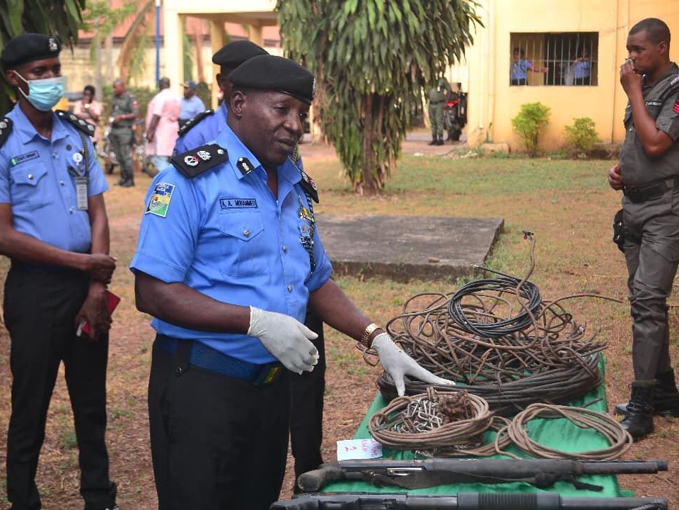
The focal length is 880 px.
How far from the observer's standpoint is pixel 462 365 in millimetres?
3096

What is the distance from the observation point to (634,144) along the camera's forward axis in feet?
14.6

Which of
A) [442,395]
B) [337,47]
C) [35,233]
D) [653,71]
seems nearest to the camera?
[442,395]

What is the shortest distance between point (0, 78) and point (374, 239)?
4241 millimetres

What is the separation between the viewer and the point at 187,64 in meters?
31.9

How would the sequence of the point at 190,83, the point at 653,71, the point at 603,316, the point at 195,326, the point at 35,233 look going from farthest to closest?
the point at 190,83 → the point at 603,316 → the point at 653,71 → the point at 35,233 → the point at 195,326

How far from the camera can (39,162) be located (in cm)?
358

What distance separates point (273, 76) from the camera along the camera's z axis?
2381 millimetres

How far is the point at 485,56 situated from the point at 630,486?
1498 centimetres

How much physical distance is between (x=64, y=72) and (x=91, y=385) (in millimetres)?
34583

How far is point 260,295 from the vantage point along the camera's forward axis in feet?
7.98

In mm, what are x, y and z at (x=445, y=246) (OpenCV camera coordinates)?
(953, -73, 7941)

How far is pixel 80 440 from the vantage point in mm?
3752

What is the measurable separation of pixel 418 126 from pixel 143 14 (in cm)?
995

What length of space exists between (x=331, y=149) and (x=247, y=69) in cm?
1945

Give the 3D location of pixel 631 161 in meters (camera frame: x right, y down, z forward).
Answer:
(1.48, -0.47, 4.46)

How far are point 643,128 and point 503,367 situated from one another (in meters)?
1.78

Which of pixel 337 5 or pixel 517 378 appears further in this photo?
pixel 337 5

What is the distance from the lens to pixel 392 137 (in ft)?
39.8

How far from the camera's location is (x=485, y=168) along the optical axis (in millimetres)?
15820

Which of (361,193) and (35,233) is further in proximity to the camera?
(361,193)

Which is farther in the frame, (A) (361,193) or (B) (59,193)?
(A) (361,193)

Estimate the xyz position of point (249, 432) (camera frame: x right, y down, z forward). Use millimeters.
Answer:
(-254, 499, 2482)
